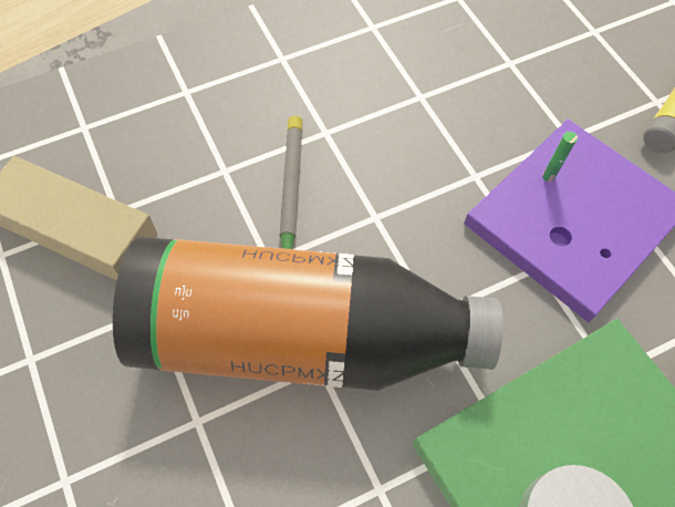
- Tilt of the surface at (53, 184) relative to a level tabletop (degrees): 0 deg
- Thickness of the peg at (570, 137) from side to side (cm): 0.6 cm
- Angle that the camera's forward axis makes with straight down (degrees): 28 deg
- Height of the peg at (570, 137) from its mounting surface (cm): 3.2 cm
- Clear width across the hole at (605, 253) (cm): 0.5 cm
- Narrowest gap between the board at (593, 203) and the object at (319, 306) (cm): 4.0 cm
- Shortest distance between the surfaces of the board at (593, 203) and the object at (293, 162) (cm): 8.4 cm
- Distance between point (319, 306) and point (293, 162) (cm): 11.2 cm
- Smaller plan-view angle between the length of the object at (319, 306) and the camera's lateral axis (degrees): 5 deg
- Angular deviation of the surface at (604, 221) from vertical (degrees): 90 deg
